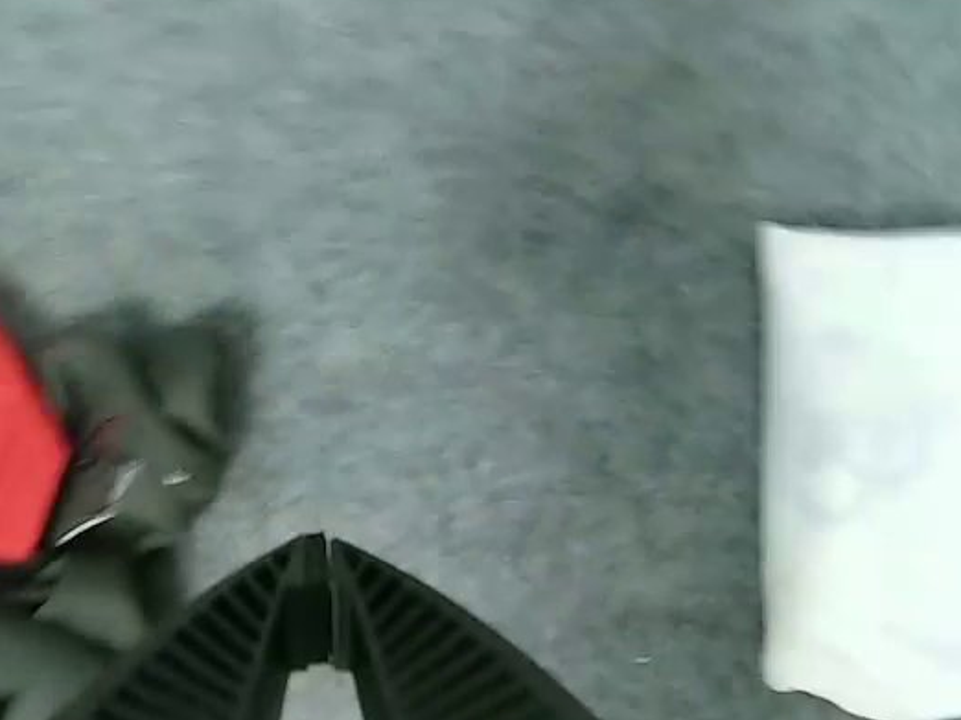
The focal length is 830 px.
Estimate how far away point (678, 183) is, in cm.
26.4
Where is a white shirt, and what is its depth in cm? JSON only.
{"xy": [868, 468], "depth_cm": 26.1}
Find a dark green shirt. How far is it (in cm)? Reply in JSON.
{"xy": [140, 415], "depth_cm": 24.3}
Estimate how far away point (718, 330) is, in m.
0.264
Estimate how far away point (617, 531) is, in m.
0.266
